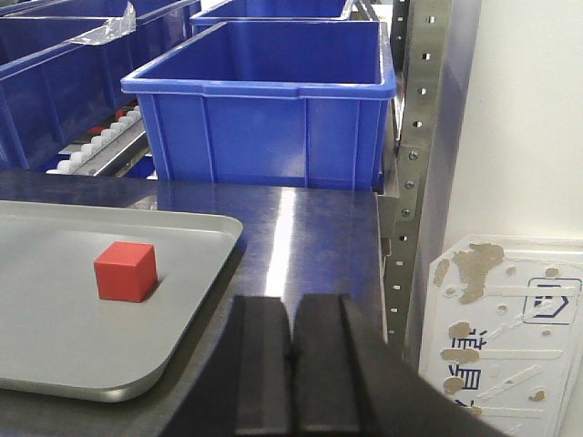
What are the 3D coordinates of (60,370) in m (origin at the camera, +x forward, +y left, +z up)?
(0.298, 0.151, -0.110)

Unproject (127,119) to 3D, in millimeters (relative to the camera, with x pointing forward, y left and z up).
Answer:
(933, 336, 170)

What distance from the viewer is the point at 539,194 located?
0.773 m

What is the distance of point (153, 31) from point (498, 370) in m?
1.062

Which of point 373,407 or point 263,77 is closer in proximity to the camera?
point 373,407

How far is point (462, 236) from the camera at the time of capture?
82.1 cm

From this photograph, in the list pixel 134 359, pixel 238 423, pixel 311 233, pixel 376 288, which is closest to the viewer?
pixel 238 423

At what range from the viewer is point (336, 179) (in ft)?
1.997

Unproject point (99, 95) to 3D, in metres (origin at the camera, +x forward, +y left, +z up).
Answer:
(0.911, 0.383, 0.215)

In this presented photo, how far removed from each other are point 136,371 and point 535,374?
2.758ft

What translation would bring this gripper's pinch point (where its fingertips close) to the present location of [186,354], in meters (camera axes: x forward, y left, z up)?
(0.196, 0.074, -0.076)

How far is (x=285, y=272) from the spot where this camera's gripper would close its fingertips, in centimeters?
29.3

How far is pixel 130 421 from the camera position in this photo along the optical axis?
266mm

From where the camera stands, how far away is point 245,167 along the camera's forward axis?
62.3 centimetres

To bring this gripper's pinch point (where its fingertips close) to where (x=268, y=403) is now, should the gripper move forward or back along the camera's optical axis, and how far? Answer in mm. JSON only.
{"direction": "back", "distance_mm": 45}

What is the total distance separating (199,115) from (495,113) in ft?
1.535

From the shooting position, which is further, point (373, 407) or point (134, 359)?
point (134, 359)

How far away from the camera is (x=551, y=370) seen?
2.868 feet

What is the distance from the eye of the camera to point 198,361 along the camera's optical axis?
0.311 m

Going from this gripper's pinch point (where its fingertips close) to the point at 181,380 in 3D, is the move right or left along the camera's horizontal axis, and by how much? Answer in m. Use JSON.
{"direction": "left", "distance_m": 0.071}

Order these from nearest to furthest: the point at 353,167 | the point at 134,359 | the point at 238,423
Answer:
the point at 238,423 < the point at 134,359 < the point at 353,167

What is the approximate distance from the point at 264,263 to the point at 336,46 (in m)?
0.653

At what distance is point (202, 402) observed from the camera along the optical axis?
0.075 metres

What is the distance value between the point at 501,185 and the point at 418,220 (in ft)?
0.541

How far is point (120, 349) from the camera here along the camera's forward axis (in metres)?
0.317

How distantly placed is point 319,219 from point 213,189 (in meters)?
0.164

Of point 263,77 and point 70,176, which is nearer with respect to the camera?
point 70,176
